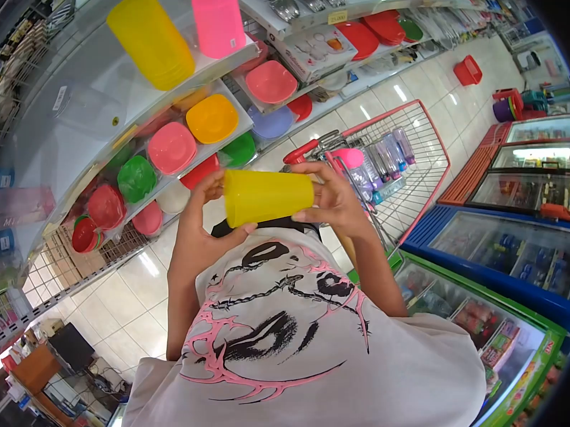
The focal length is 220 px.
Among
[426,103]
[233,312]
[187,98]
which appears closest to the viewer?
[233,312]

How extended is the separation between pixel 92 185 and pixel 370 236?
33.82 inches

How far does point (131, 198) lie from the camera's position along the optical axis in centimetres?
63.4

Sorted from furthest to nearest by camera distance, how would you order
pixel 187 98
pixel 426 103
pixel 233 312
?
pixel 426 103 → pixel 187 98 → pixel 233 312

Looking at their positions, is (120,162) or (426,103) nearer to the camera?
(120,162)

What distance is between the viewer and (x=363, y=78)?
4.029ft

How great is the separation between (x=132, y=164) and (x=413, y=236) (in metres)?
1.609

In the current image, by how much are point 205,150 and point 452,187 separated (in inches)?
77.04

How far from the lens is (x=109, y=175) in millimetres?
592

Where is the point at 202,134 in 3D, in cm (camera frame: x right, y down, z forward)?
(-28.3, -27.6, 69.7)

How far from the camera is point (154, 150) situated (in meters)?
0.601

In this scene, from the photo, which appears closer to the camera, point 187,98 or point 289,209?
point 289,209

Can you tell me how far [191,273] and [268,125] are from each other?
0.892m

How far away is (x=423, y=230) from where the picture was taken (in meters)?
1.300

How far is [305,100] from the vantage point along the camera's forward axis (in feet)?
3.643

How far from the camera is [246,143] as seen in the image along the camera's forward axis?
1.066m

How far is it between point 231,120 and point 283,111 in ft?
1.525

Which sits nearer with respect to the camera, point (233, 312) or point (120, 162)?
point (233, 312)

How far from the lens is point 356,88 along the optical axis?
1.244 metres

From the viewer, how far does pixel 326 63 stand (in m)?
0.605

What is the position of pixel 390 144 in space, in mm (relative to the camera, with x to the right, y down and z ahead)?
(496, -319, 911)

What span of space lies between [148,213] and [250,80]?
37.80 inches

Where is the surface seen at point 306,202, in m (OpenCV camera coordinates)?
(0.029, -0.016, 0.308)
